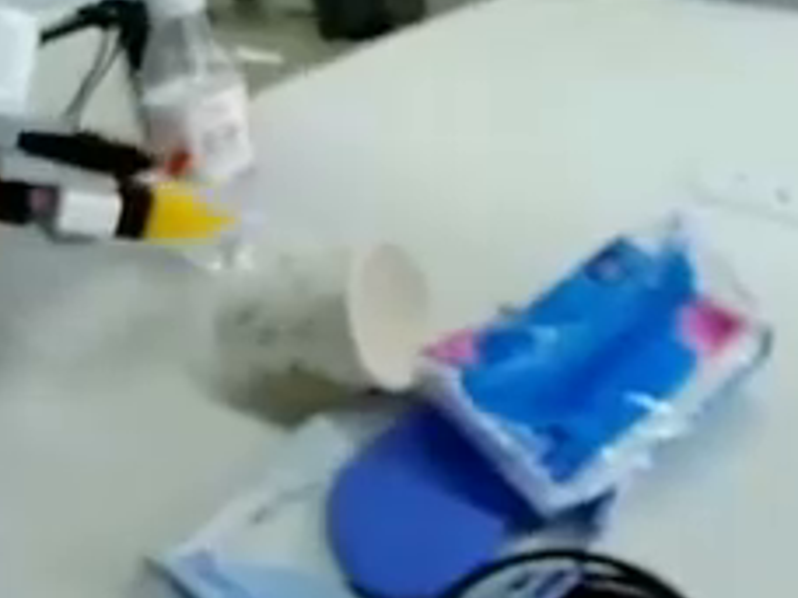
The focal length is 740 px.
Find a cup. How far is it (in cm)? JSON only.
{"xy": [334, 312], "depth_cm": 29.3}
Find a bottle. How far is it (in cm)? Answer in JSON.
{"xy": [194, 85], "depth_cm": 40.1}
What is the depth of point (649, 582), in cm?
21.1
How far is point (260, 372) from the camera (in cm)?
35.9
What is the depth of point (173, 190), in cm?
38.1
